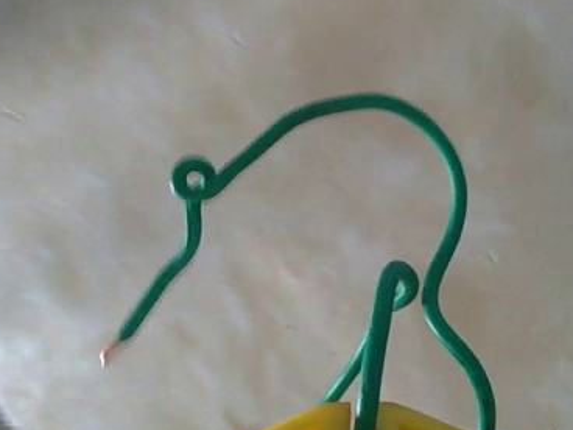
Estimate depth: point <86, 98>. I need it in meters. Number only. 0.23
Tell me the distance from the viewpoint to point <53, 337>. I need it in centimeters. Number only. 24
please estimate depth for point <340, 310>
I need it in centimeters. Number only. 18
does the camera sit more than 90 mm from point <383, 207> Yep
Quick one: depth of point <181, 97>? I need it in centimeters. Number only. 21
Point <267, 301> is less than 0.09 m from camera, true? Nope
